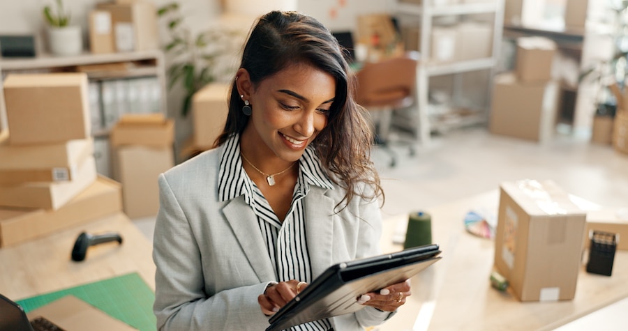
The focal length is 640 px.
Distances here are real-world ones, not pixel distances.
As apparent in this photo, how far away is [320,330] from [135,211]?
2.62m

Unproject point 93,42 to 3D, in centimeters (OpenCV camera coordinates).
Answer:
(-139, -78, 404)

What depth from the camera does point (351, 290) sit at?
46.9 inches

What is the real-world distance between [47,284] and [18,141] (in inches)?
33.1

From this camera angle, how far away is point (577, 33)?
5.21 metres

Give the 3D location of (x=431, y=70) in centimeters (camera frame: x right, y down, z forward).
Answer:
(96, -78, 523)

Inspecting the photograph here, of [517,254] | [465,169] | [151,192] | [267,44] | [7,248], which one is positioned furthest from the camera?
[465,169]

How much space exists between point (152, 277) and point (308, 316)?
93cm

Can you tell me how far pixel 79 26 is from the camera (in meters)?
4.23

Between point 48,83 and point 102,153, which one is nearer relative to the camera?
point 48,83

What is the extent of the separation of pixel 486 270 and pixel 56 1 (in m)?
3.32

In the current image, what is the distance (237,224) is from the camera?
1.44 meters

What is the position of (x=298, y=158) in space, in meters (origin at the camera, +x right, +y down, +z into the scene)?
(-0.04, -0.02, 1.45)

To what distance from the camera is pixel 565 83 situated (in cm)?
546

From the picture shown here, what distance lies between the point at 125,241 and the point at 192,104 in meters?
1.95

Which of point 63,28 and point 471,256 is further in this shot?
point 63,28

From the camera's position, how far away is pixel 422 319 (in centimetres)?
176

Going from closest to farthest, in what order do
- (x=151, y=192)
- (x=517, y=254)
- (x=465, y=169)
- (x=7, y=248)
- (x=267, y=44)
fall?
1. (x=267, y=44)
2. (x=517, y=254)
3. (x=7, y=248)
4. (x=151, y=192)
5. (x=465, y=169)

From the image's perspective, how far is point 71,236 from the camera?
2.38 meters

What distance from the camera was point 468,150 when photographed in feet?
16.9

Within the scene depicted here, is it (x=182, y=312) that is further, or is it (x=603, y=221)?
(x=603, y=221)

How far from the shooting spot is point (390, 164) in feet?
15.7

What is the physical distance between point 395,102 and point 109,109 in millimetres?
1994
